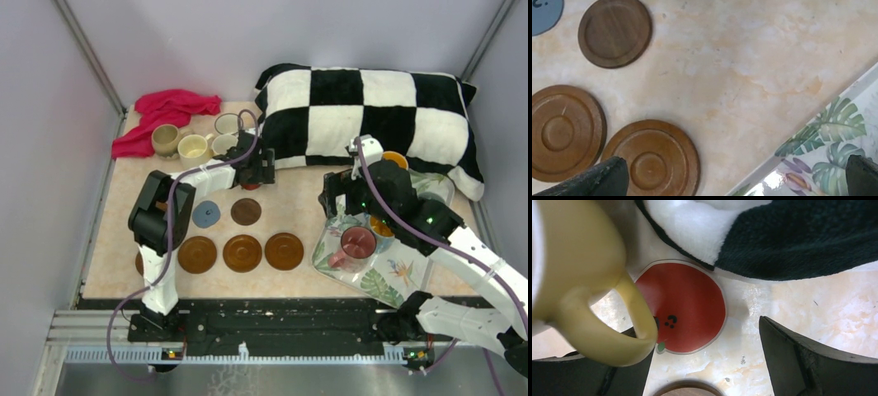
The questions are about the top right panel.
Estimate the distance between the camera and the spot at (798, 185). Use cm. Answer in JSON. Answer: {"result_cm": 35.5}
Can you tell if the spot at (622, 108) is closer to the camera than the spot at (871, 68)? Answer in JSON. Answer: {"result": false}
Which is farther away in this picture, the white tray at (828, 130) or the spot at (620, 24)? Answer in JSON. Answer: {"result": "spot at (620, 24)"}
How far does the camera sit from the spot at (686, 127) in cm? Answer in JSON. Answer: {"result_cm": 40.1}
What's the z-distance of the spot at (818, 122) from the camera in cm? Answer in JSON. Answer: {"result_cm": 36.3}
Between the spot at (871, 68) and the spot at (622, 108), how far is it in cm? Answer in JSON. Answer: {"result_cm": 27.1}
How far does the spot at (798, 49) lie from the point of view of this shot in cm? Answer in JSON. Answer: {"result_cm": 38.9}
